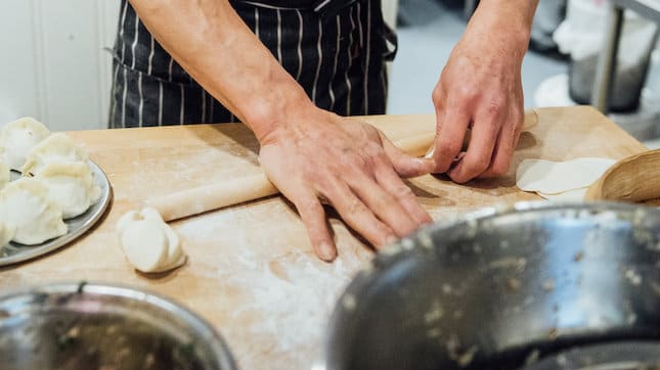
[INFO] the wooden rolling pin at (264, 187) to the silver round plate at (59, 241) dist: 0.2 m
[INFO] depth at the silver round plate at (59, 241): 1.1 m
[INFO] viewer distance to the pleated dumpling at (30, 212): 1.1 m
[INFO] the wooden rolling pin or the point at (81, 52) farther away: The point at (81, 52)
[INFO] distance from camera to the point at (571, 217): 1.0 m
